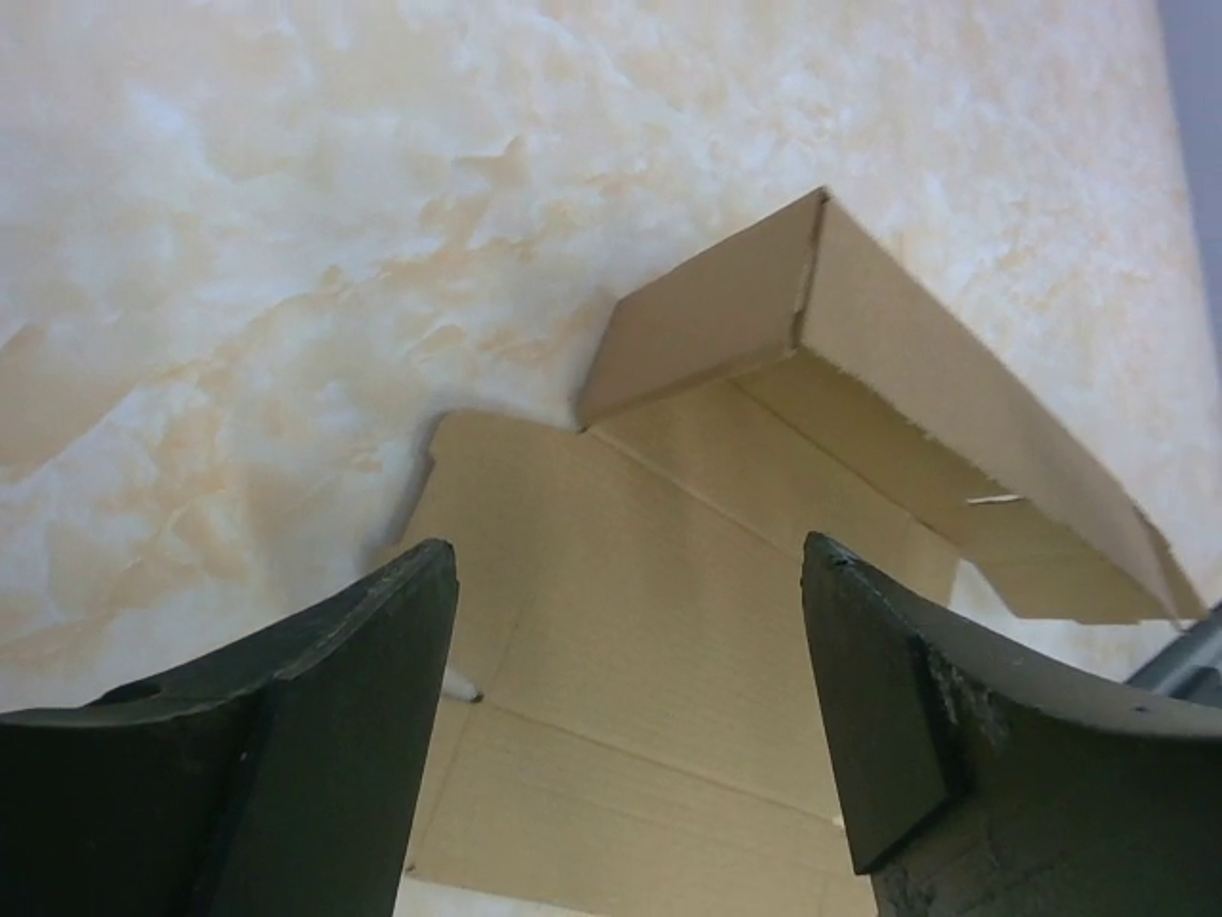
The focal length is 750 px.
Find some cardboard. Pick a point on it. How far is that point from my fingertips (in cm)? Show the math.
Where the fingertips would meet: pixel (625, 556), depth ≈ 14.9 cm
Cardboard: pixel (783, 390), depth ≈ 27.9 cm
Ahead = object depth - fingertip depth = 27.9 - 14.9 = 13.0 cm
Right of the fingertips ≈ 6.0 cm
Down from the fingertips ≈ -4.5 cm
Distance = √(ahead² + right² + down²) = √(13.0² + 6.0² + (-4.5)²) = 15.0 cm
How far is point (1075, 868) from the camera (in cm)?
6.1
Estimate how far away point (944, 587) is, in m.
0.353
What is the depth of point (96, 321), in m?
0.175
